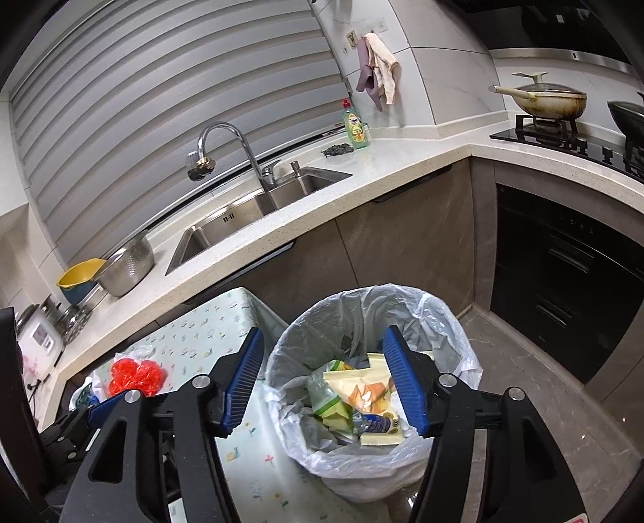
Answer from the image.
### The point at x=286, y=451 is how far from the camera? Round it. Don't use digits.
Twenty-one centimetres

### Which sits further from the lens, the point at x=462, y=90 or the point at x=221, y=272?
The point at x=462, y=90

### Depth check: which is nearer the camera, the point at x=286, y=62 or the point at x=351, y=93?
The point at x=286, y=62

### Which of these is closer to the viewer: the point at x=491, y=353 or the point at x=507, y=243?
The point at x=507, y=243

